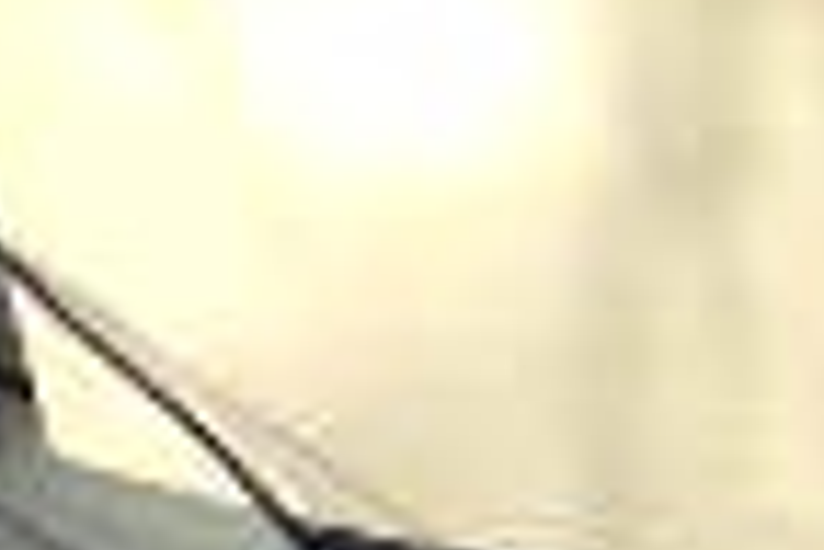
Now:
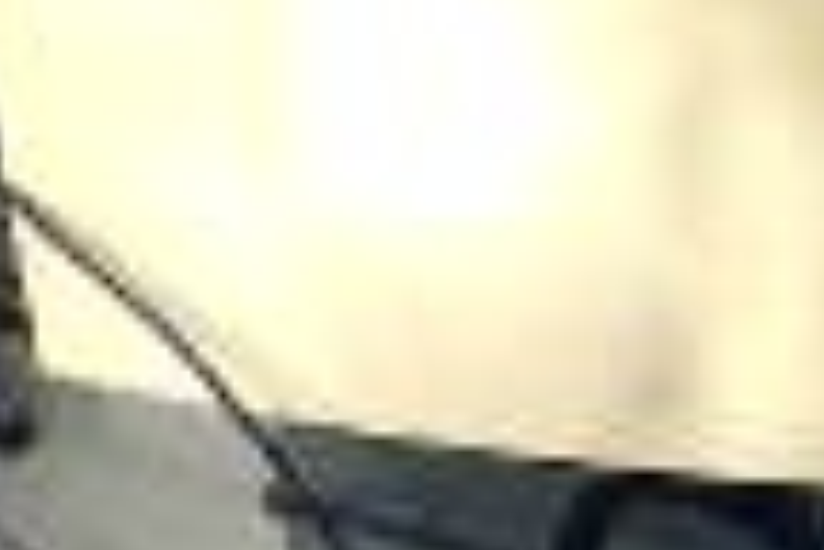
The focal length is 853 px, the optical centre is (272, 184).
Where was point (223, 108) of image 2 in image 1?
[260, 191]
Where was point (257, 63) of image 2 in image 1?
[304, 141]
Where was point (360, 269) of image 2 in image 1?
[427, 379]
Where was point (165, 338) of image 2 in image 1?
[193, 436]
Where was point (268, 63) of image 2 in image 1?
[319, 142]
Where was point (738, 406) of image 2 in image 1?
out of view
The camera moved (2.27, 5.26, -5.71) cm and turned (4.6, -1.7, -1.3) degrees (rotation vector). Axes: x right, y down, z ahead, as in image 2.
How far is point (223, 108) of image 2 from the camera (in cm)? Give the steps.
Match in image 1: (260, 191)
Lens distortion: small
With the camera's turn undone = (260, 191) rotated by (-4.6, 1.7, 1.3) degrees = (284, 260)
Disparity in y = 260 − 108 = 152 px
Pixels from centre = 260 − 184 = 76 px
Depth = (focal length × move down − pixels from centre × move ahead) / disparity = (853 × 5.26 − 76 × (-5.71)) / 152 = (4486.78 − (-433.96)) / 152 = 4920.74 / 152 = 32.4 cm
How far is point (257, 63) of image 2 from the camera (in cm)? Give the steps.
Match in image 1: (304, 141)
Lens distortion: small
With the camera's turn undone = (304, 141) rotated by (-4.6, 1.7, 1.3) degrees = (330, 211)
Disparity in y = 211 − 63 = 148 px
Pixels from centre = 211 − 184 = 27 px
Depth = (focal length × move down − pixels from centre × move ahead) / disparity = (853 × 5.26 − 27 × (-5.71)) / 148 = (4486.78 − (-154.17)) / 148 = 4640.95 / 148 = 31.4 cm
